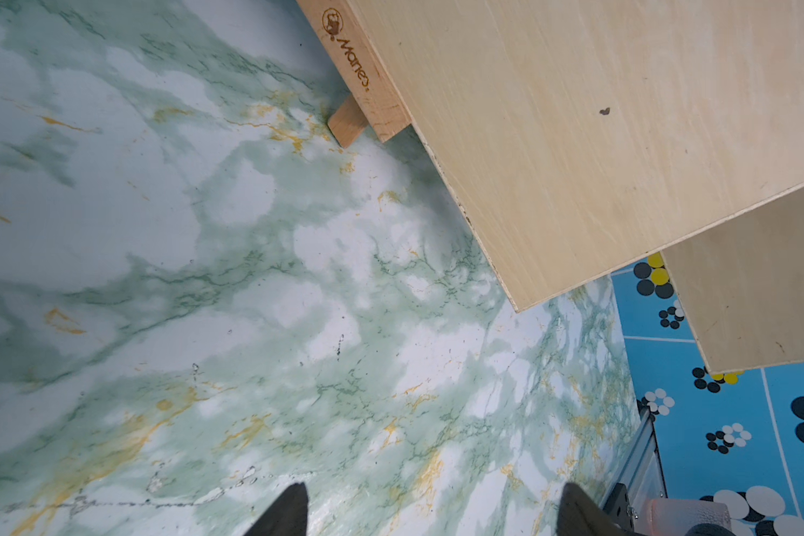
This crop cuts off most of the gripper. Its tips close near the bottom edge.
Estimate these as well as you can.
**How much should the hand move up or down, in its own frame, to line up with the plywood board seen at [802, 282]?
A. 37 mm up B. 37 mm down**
B. 37 mm down

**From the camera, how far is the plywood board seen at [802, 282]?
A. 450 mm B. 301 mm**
B. 301 mm

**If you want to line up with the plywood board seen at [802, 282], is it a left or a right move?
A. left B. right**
B. right

